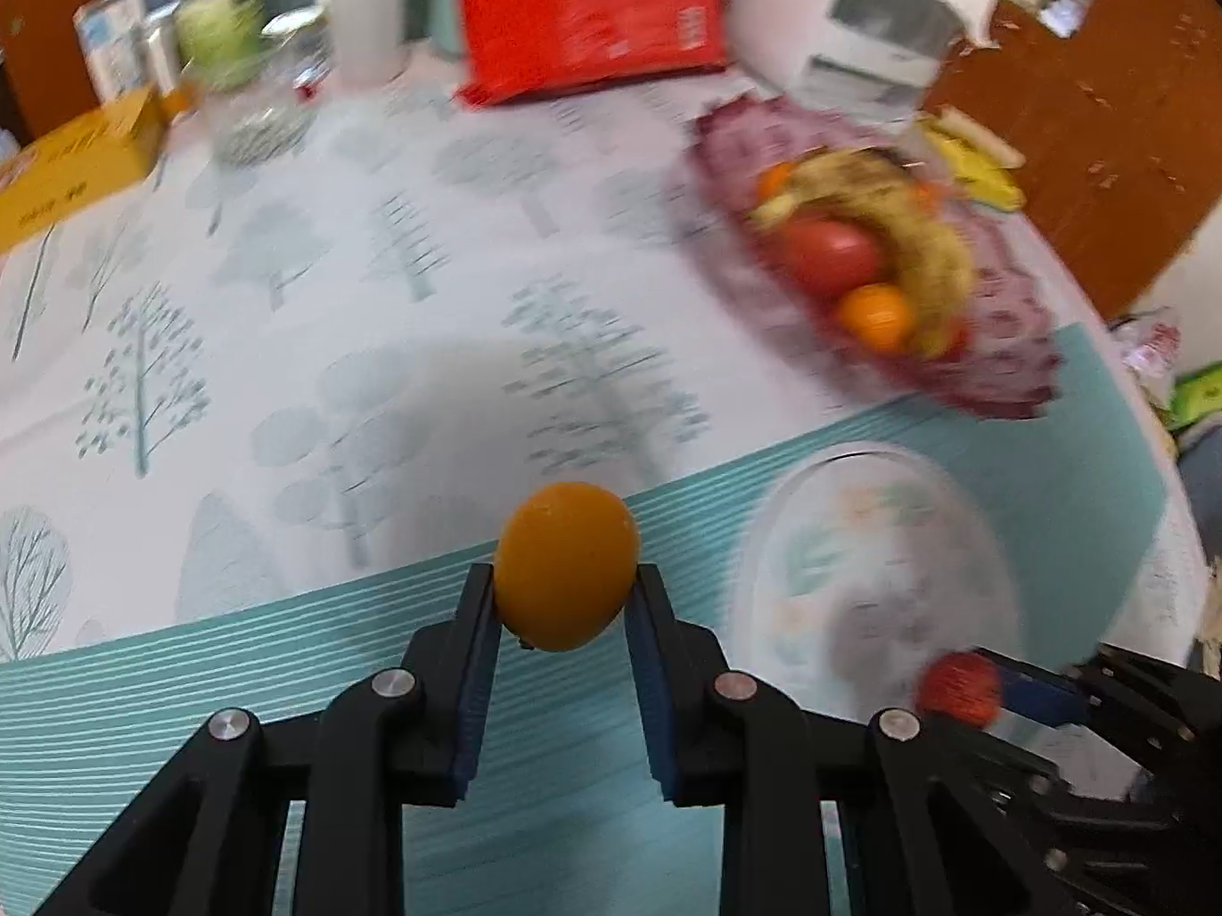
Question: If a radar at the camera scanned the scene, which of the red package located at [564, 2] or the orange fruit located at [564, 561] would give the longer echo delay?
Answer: The red package

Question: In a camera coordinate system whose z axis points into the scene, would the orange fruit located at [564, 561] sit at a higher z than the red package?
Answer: No

